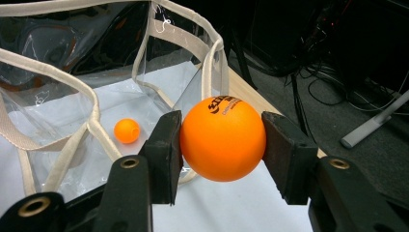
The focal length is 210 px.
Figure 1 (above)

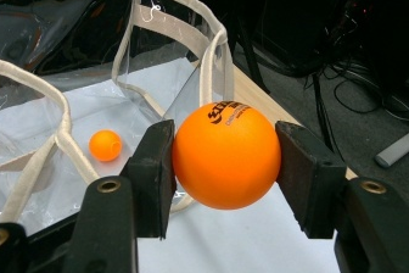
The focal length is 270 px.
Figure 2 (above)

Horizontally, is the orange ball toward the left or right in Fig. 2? Left.
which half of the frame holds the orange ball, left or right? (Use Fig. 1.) Left.
